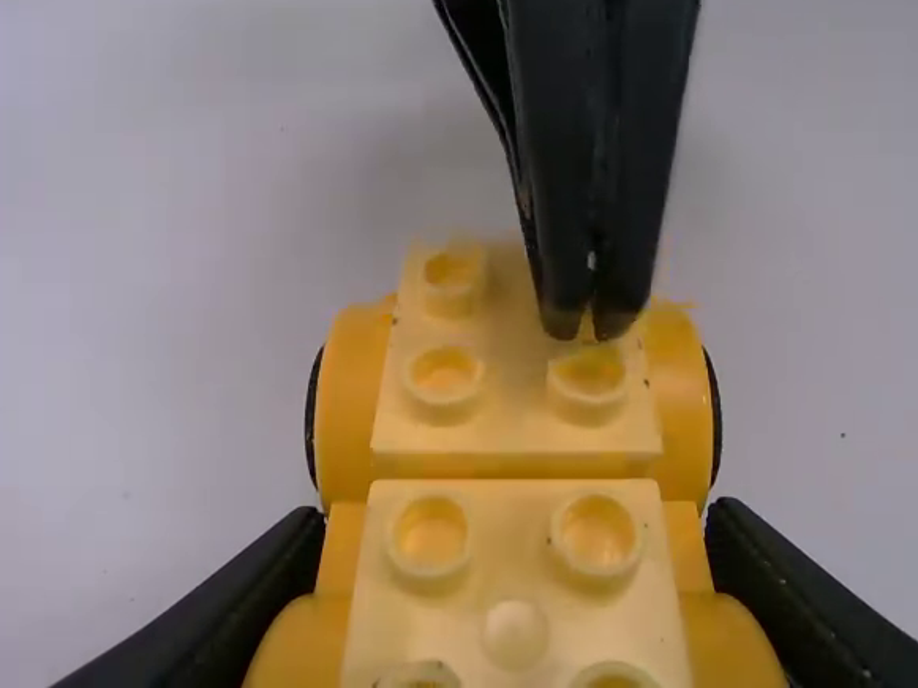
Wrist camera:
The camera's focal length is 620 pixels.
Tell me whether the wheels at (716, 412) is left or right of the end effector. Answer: right
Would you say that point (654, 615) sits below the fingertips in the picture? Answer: yes
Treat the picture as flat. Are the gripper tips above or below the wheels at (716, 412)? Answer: below
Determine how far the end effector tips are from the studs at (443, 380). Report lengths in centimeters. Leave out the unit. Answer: 3.4
